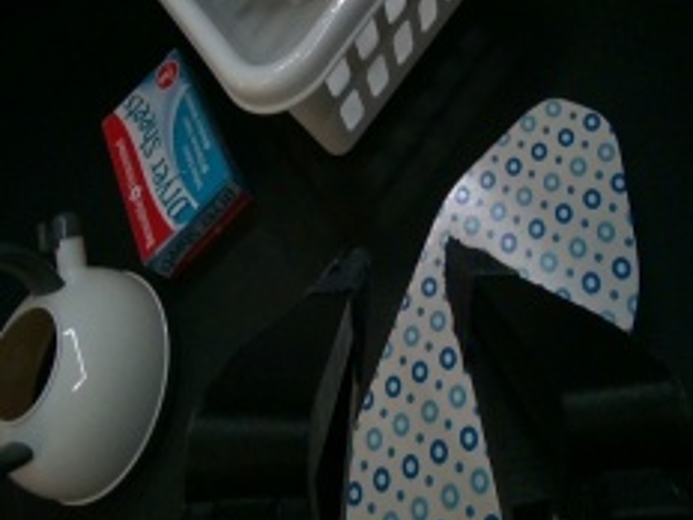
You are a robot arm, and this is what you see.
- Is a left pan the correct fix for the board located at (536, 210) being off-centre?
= no
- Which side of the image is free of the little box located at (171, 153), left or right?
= right
